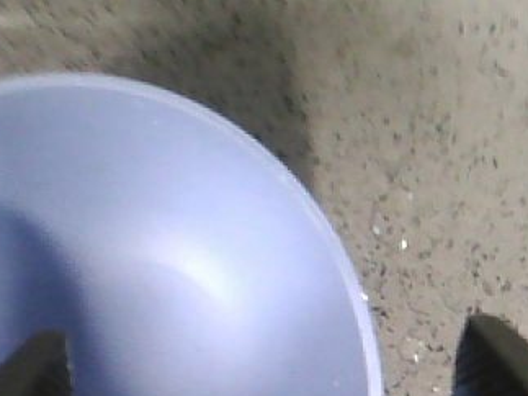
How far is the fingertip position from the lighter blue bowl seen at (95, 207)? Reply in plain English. Straight-line range from the fingertips to the lighter blue bowl seen at (95, 207): 136 mm.
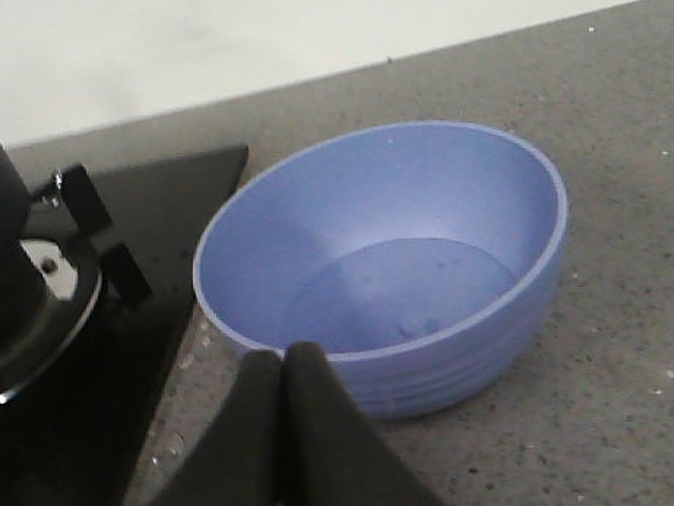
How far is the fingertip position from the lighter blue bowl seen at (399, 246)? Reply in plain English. Straight-line range from the fingertips to the lighter blue bowl seen at (399, 246): 234 mm.
